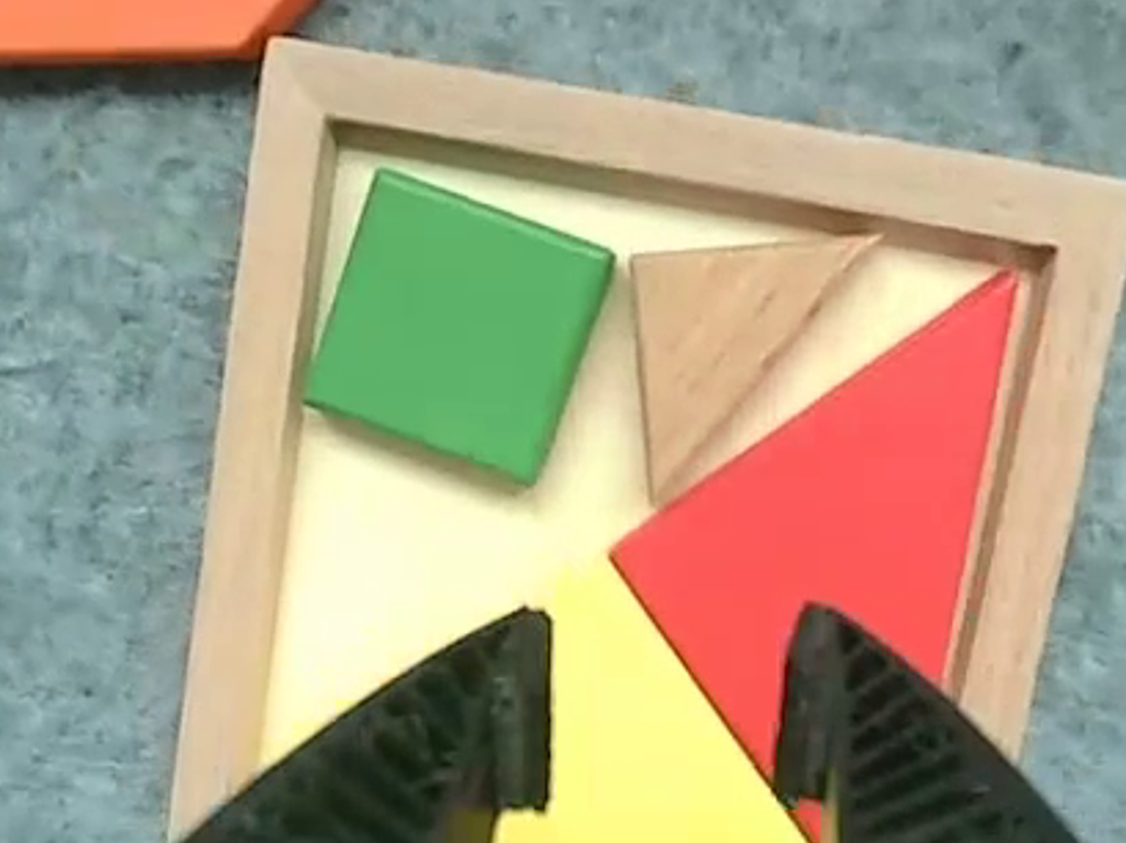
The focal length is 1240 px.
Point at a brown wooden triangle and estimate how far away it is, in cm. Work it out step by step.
Location: (719, 309)
Endpoints: (635, 261), (766, 370)
Size in pixels = √((766 - 635)² + (370 - 261)²) = 170 px
True size ≈ 2.3 cm
Depth = focal length × true size / size in pixels = 1240 × 2.3 / 170 = 16.8 cm
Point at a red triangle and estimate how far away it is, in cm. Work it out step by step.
Location: (841, 511)
Endpoints: (806, 411), (952, 618)
Size in pixels = √((952 - 806)² + (618 - 411)²) = 253 px
True size ≈ 3.5 cm
Depth = focal length × true size / size in pixels = 1240 × 3.5 / 253 = 17.2 cm
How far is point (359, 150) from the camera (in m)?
0.179
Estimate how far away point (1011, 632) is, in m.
0.172
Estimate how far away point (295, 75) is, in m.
0.174
